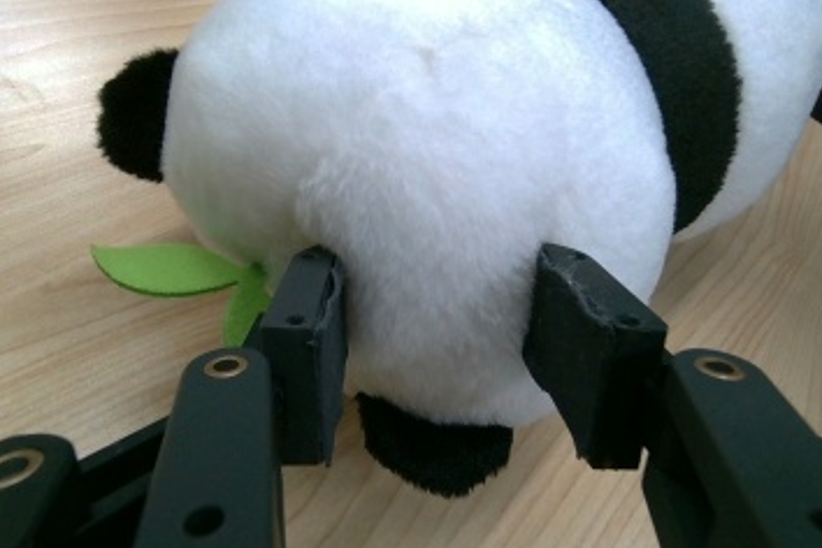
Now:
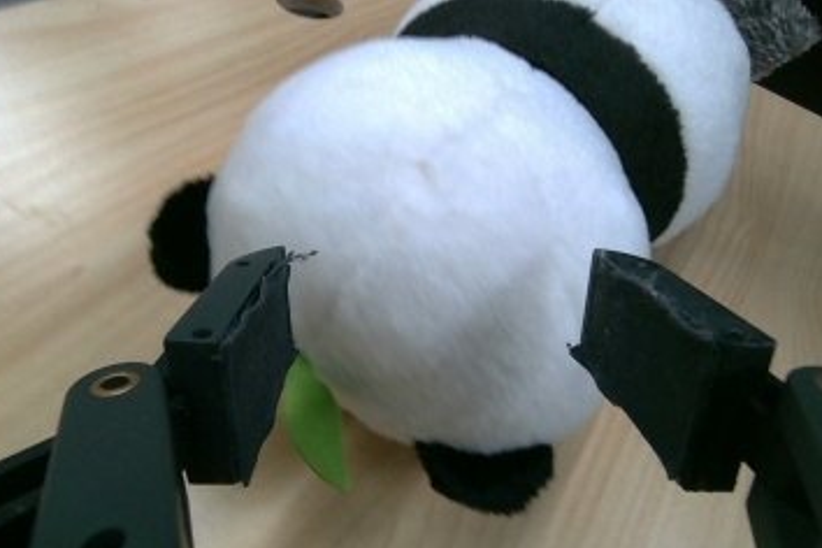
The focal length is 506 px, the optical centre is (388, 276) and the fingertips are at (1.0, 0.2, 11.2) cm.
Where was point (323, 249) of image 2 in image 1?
[286, 133]
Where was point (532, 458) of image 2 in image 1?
[486, 439]
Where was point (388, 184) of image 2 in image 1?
[380, 66]
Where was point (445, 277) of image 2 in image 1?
[427, 192]
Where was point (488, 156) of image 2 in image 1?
[510, 64]
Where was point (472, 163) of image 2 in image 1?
[488, 66]
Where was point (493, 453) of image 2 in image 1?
[442, 424]
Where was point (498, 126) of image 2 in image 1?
[529, 34]
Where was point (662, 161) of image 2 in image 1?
[709, 136]
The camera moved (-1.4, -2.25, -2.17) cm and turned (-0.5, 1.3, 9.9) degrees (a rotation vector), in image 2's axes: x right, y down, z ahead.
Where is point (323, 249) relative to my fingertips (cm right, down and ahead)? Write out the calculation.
Same point in image 1: (286, 133)
Lens distortion: small
Corrected for the turn = (286, 133) rotated by (0.5, -1.3, -9.9) degrees = (250, 148)
Disparity in y = 148 − 249 = -101 px
Pixels from centre = 148 − 276 = -128 px
Depth = (focal length × move down − pixels from centre × move ahead) ÷ disparity = (506 × (-2.25) − (-128) × (-2.17)) ÷ (-101) = (-1138.5 − 277.76) ÷ (-101) = -1416.26 ÷ (-101) = 14.0 cm
Right of the camera = (x − centre x) × depth ÷ focal length = (323 − 388) × 14.0 ÷ 506 = -1.8 cm
Down from the camera = (y − centre y) × depth ÷ focal length = (249 − 276) × 14.0 ÷ 506 = -0.7 cm
From the fingertips = (right, down, depth) − fingertips = (-1.8, -0.7, 14.0) − (1.0, 0.2, 11.2) = (-2.8, -0.9, 2.8) cm
Between the fingers? no
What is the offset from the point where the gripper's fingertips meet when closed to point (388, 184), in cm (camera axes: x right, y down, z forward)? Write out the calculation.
Same point in image 1: (380, 66)
Lens distortion: small
Corrected for the turn = (380, 66) rotated by (0.5, -1.3, -9.9) degrees = (332, 66)
Disparity in y = 66 − 184 = -118 px
Pixels from centre = 66 − 276 = -210 px
Depth = (focal length × move down − pixels from centre × move ahead) ÷ disparity = (506 × (-2.25) − (-210) × (-2.17)) ÷ (-118) = (-1138.5 − 455.7) ÷ (-118) = -1594.2 ÷ (-118) = 13.5 cm
Right of the camera = (x − centre x) × depth ÷ focal length = (388 − 388) × 13.5 ÷ 506 = 0.0 cm
Down from the camera = (y − centre y) × depth ÷ focal length = (184 − 276) × 13.5 ÷ 506 = -2.5 cm
From the fingertips = (right, down, depth) − fingertips = (0.0, -2.5, 13.5) − (1.0, 0.2, 11.2) = (-1.0, -2.7, 2.3) cm
Between the fingers? no
